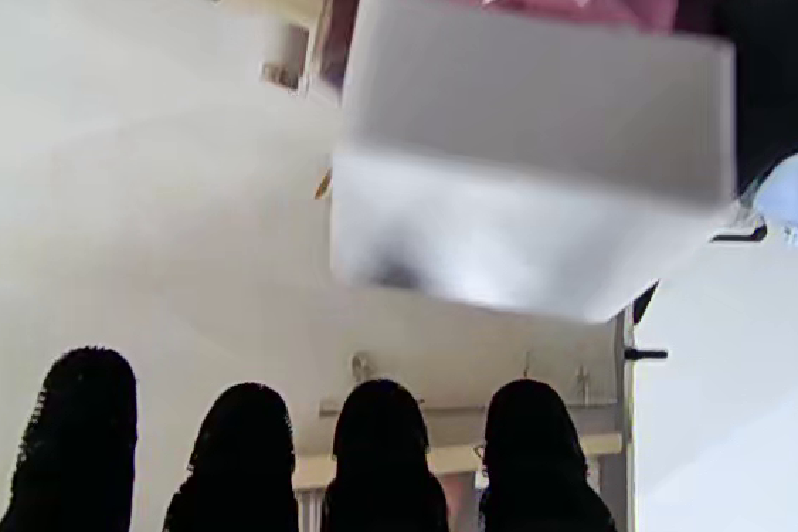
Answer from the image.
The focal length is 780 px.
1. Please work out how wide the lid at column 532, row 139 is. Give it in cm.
5.5
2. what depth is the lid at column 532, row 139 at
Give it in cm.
10.7
